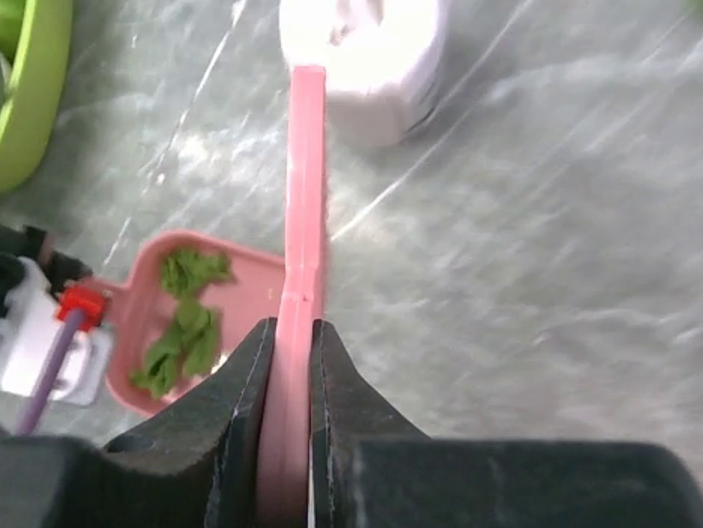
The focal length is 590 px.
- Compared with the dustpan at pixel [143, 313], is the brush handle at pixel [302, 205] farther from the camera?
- no
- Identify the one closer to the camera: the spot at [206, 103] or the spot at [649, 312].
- the spot at [649, 312]
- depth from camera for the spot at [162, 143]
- about 0.500 metres
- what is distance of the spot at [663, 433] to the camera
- about 0.400 metres
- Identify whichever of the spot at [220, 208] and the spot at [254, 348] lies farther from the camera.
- the spot at [220, 208]
